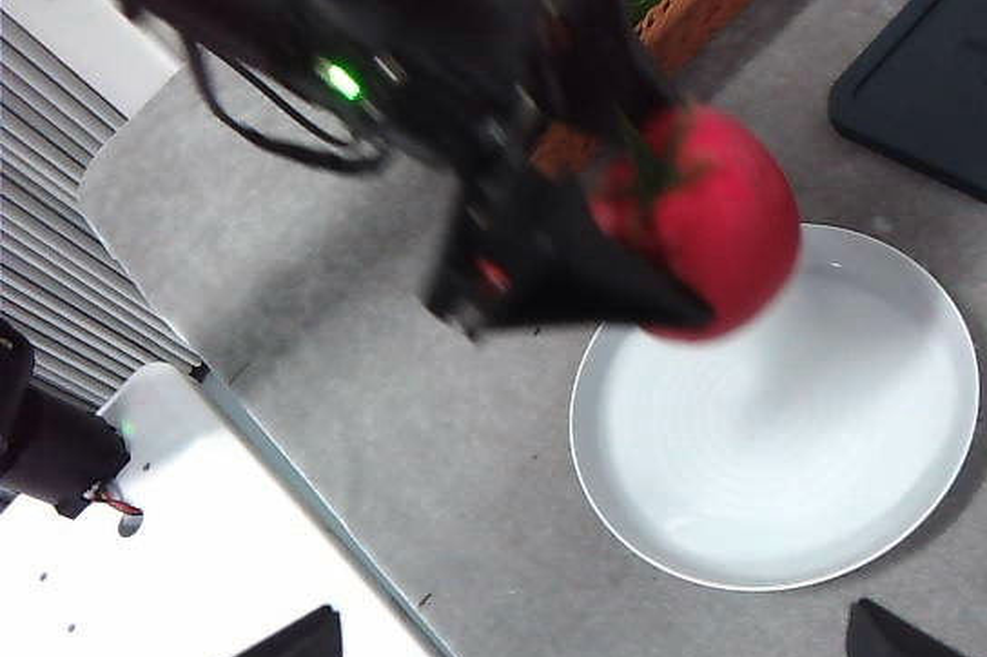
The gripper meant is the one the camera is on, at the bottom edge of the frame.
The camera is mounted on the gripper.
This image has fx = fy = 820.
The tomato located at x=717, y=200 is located 185 mm from the end effector's fingertips.
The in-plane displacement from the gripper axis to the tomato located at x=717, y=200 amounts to 40 mm to the right and 45 mm up.
